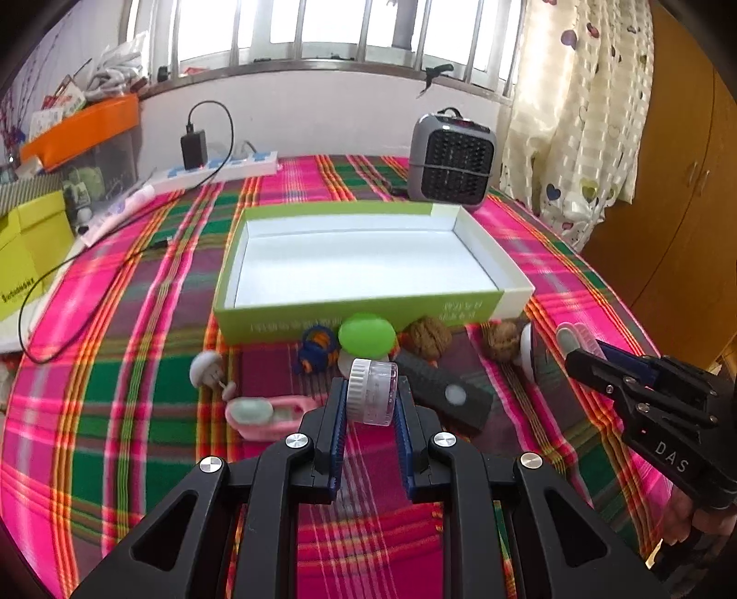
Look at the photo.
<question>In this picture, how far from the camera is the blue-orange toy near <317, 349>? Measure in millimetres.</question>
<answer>166 millimetres</answer>
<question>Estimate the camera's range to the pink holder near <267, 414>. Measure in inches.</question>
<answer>5.1 inches</answer>
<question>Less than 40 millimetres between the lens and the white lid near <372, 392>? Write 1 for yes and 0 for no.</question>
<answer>0</answer>
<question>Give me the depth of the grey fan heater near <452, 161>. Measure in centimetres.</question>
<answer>31.4 centimetres</answer>
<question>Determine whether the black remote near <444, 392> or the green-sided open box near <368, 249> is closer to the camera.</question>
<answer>the black remote</answer>
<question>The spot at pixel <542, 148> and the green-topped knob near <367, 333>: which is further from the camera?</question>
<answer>the spot at pixel <542, 148></answer>
